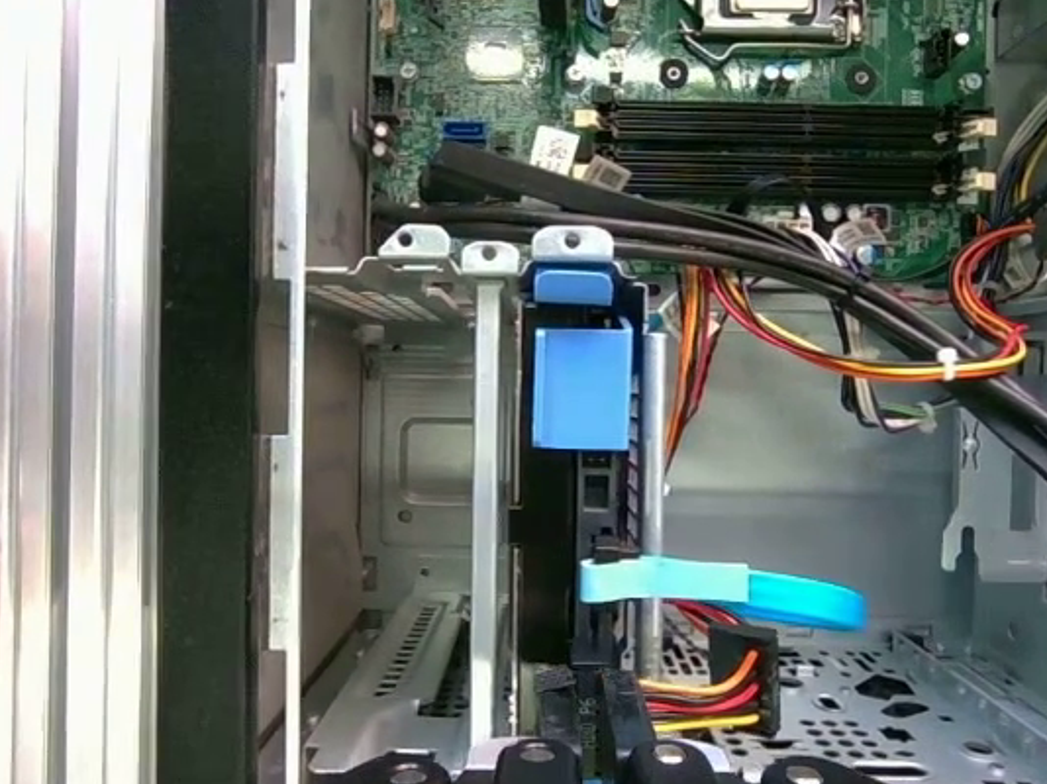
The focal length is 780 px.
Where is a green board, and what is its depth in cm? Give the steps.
Pixel: (477, 57)
Opposite edges: (375, 57), (983, 57)
Span in the image = 983 - 375 = 608 px
True span ≈ 24.5 cm
Distance = focal length × true span / span in the image = 780 × 24.5 / 608 = 31.4 cm
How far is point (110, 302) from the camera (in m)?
0.324
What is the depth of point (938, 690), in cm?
27.2
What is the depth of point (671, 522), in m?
0.325
